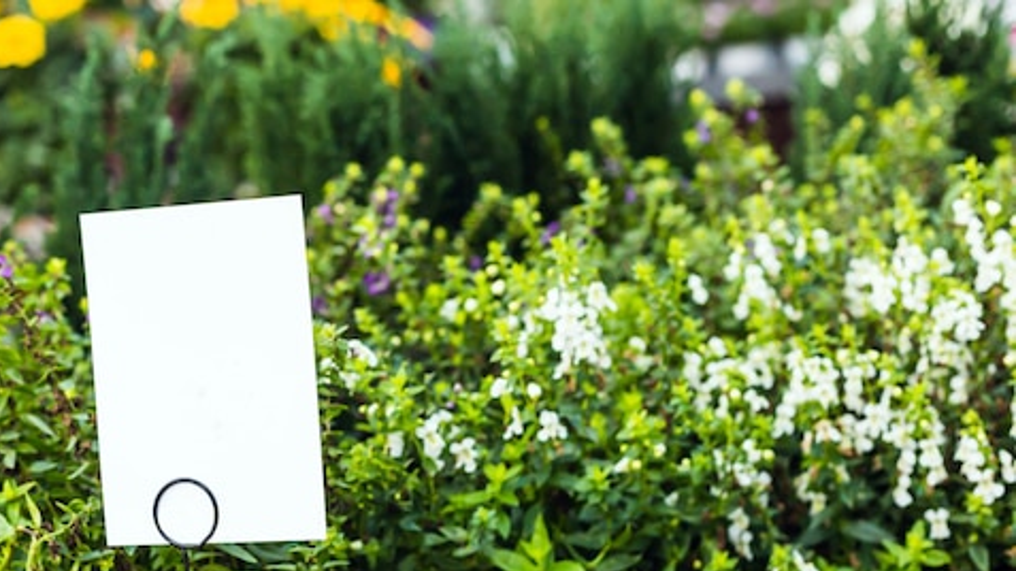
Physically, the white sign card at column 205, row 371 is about 0.6 ft in length.
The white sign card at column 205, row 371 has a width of 0.4 ft.
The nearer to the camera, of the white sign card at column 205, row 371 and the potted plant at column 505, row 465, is the white sign card.
